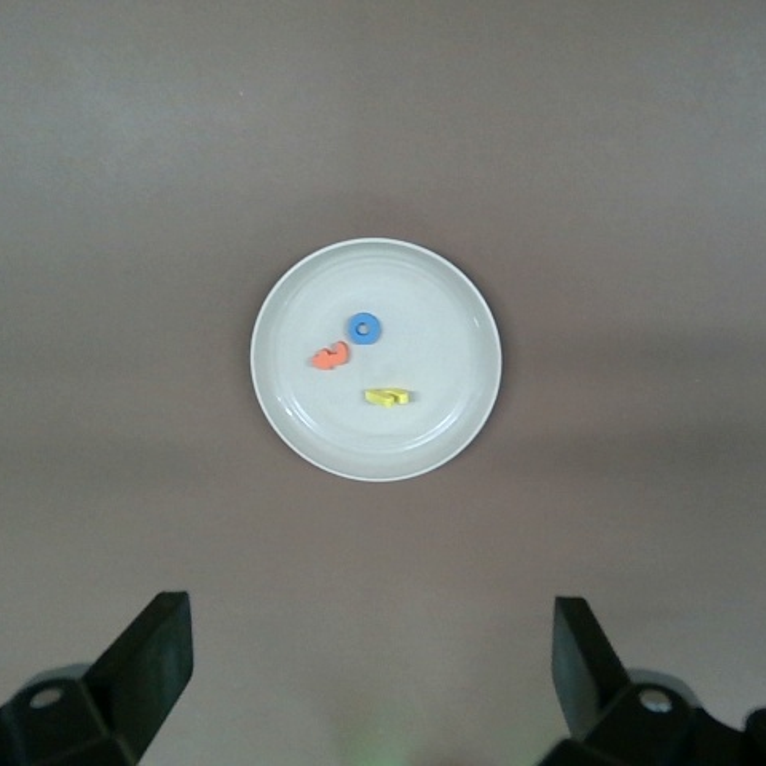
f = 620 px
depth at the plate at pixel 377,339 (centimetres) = 50
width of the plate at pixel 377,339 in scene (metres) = 0.20
